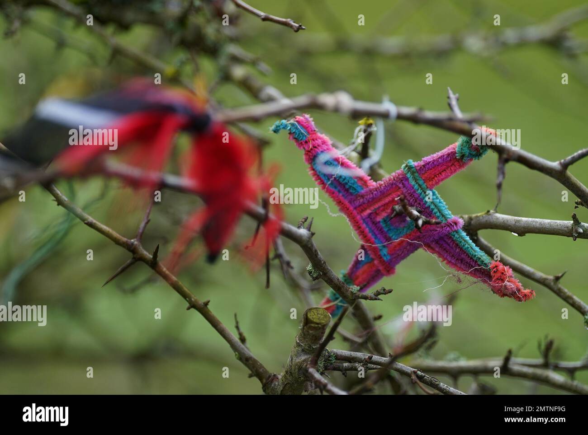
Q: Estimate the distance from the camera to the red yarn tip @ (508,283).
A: around 348 millimetres
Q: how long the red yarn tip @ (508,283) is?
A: around 21 millimetres
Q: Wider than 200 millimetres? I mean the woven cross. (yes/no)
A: no
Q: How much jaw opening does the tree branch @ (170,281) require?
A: around 5 millimetres
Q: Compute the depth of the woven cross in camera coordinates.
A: around 360 millimetres
